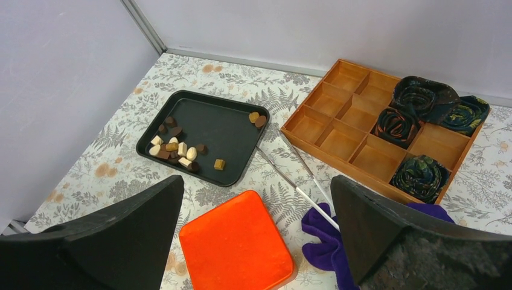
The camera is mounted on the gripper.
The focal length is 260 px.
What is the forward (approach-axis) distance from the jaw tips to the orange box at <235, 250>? 8.4 centimeters
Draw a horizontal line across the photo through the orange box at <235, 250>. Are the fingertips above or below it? above
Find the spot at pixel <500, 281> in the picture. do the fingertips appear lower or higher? higher
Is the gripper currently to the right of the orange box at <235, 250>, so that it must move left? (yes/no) yes
